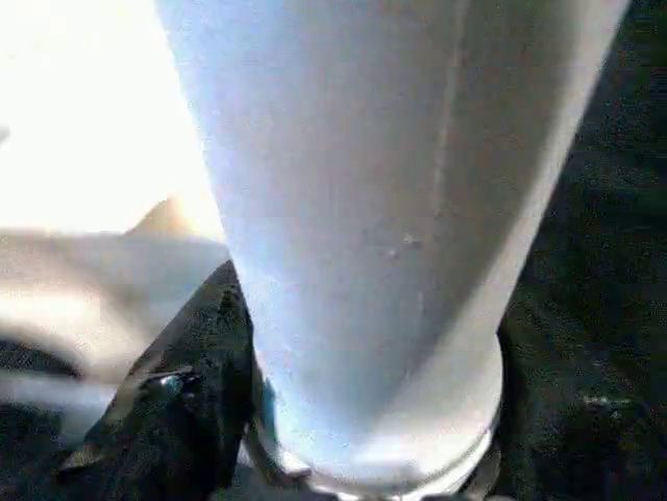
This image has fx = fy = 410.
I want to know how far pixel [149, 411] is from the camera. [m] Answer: The camera is separated from pixel [149, 411] by 0.061 meters.
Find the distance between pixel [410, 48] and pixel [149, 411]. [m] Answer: The straight-line distance between pixel [410, 48] and pixel [149, 411] is 0.059 meters.
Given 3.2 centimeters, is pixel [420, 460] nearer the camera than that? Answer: no
